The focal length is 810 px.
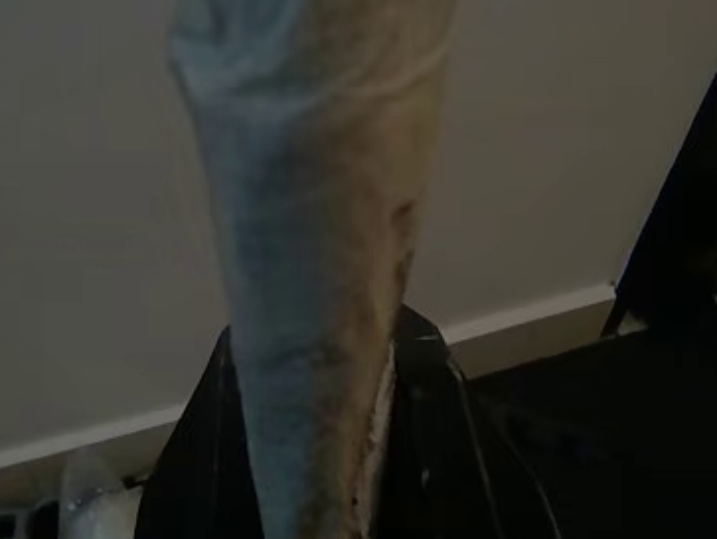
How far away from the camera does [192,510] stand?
0.067m

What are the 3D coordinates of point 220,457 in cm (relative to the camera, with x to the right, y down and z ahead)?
(-1.2, 1.6, 7.1)

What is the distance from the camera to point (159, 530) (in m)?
0.068

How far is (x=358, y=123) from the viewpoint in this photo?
5.4 centimetres

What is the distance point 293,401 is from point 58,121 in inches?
18.91

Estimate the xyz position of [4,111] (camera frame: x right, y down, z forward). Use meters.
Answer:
(-0.215, -0.096, 0.470)

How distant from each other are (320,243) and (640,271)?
904 millimetres

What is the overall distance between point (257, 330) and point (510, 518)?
0.087ft

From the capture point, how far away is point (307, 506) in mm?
63

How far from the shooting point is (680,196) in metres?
0.838

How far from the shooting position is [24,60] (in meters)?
0.453

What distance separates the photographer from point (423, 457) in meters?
0.070

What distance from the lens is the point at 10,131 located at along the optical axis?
48.1cm

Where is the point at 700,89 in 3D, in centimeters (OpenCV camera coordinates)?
(30.2, -16.1, 74.8)

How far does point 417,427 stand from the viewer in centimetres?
7.2

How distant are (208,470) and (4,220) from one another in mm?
510
